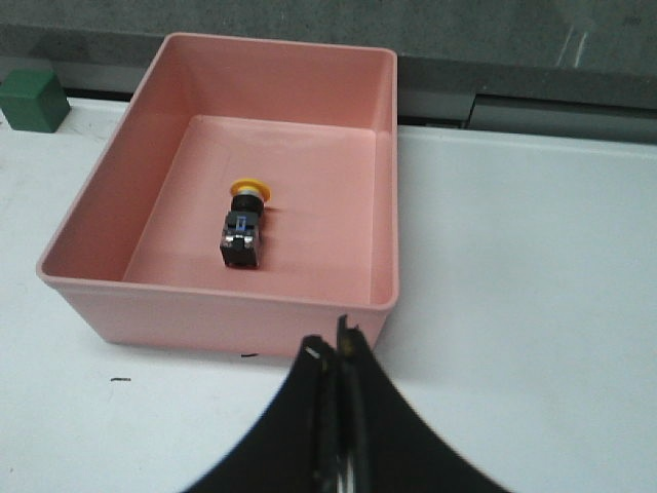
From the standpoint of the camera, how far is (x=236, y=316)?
0.348 m

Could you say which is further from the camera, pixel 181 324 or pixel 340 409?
pixel 181 324

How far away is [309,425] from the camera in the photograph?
0.249 feet

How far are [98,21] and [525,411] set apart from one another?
56.0 cm

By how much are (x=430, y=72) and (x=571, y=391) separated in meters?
0.340

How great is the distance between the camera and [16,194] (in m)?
0.508

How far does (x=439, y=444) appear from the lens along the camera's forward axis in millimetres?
71

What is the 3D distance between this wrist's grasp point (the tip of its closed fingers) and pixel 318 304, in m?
0.205

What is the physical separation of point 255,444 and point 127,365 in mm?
363

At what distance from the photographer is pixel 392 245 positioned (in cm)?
35.2

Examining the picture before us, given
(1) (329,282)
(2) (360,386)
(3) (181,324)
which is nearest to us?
(2) (360,386)

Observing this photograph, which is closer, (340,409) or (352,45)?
(340,409)

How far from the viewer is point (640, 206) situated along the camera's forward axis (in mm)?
530

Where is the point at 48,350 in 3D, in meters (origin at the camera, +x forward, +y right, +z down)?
(0.402, -0.218, 0.091)

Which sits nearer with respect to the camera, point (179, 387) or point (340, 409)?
point (340, 409)

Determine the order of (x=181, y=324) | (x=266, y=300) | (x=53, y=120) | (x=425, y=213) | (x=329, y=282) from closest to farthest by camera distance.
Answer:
(x=266, y=300), (x=181, y=324), (x=329, y=282), (x=425, y=213), (x=53, y=120)

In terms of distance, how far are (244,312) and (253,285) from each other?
10.5 cm

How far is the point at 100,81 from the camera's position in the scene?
595 mm

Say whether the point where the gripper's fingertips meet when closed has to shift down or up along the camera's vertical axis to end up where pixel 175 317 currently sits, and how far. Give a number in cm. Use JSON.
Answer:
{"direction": "down", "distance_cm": 2.6}

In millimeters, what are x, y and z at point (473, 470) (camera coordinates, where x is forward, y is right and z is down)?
(64, 19, 30)

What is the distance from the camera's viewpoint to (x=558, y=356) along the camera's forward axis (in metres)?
0.415

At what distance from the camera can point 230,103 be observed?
22.68 inches

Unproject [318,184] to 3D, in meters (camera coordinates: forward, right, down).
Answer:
(0.529, -0.007, -0.053)

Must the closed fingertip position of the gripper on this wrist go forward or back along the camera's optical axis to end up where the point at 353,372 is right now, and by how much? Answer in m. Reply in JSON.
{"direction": "back", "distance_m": 0.024}

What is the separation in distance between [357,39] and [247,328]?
1.140ft

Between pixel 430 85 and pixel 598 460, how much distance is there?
38.7cm

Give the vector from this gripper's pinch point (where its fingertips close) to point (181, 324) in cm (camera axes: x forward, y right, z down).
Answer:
(24.7, -10.6, 3.2)
